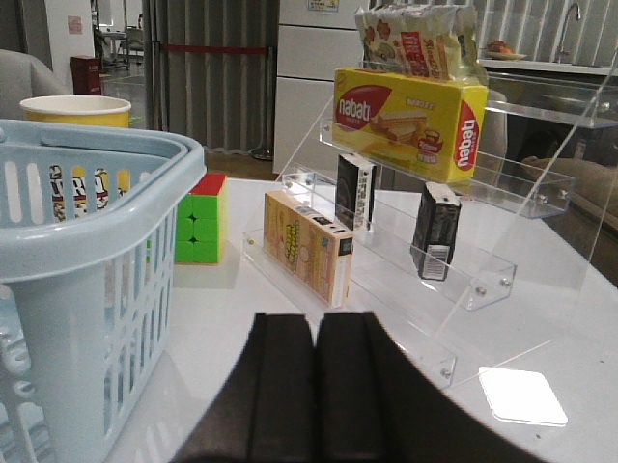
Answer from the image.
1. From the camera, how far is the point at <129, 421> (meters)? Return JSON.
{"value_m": 0.351}
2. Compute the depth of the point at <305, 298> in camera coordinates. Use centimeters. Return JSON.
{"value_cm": 52.2}
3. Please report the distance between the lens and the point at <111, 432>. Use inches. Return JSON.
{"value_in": 12.0}
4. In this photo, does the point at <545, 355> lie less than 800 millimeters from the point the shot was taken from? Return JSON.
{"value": true}
